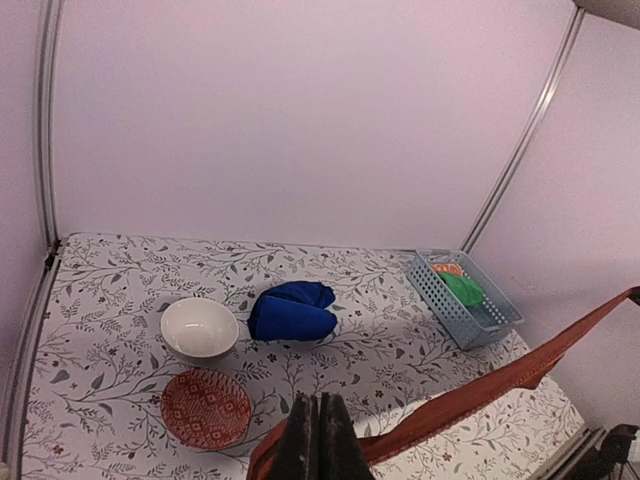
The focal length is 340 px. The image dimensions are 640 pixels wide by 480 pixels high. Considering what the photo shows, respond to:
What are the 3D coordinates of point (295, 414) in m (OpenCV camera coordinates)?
(-0.005, 0.046, 0.079)

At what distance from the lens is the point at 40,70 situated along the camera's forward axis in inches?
15.25

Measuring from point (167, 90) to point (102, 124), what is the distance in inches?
5.40

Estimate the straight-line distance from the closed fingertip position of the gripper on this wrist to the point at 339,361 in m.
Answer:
0.522

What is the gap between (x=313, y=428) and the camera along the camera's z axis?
0.080 metres

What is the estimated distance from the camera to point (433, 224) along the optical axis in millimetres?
984

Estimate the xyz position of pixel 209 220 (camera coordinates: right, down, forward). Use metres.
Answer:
(-0.236, -0.033, 0.725)

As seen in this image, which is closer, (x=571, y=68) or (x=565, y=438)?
(x=565, y=438)

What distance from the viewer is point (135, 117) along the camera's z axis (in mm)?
533

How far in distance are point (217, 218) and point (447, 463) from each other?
66.2 centimetres

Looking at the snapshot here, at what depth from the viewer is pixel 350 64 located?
24.20 inches

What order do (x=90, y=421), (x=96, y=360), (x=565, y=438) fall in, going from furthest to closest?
1. (x=565, y=438)
2. (x=96, y=360)
3. (x=90, y=421)

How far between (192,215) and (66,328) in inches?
14.04

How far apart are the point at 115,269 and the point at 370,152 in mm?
600

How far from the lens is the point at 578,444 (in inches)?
20.59

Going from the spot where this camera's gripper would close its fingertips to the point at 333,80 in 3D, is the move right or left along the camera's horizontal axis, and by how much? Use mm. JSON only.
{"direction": "right", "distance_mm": 32}

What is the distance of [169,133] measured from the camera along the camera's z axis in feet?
1.896

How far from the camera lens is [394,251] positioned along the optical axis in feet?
3.216

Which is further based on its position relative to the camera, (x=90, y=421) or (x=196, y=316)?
(x=196, y=316)

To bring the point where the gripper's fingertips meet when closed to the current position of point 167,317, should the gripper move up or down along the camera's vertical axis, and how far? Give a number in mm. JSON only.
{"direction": "down", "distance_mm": 72}

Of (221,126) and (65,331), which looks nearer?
(65,331)

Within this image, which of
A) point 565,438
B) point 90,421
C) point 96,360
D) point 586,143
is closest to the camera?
point 90,421

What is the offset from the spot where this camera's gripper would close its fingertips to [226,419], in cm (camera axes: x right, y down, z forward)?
(-11.9, 18.9, 29.8)

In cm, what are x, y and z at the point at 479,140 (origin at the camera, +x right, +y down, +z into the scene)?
(44.9, -26.2, 84.6)

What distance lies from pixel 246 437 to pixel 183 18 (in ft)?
2.159

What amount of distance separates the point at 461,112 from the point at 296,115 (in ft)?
1.411

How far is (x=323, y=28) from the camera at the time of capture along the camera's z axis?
0.554 meters
